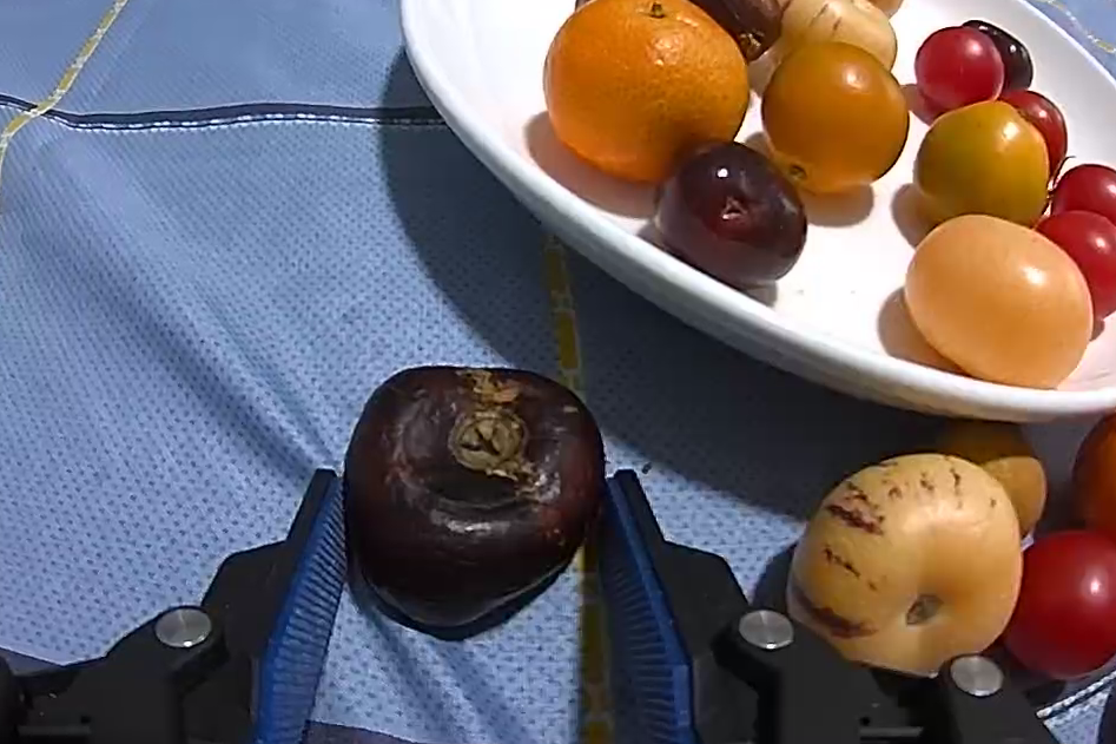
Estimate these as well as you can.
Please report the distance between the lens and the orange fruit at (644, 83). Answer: Approx. 14.0 centimeters.
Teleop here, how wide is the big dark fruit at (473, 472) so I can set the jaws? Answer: Approx. 4.0 centimeters.
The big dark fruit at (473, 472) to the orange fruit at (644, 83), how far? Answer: Approx. 8.5 centimeters.
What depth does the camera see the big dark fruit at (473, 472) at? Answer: Approx. 10.9 centimeters.
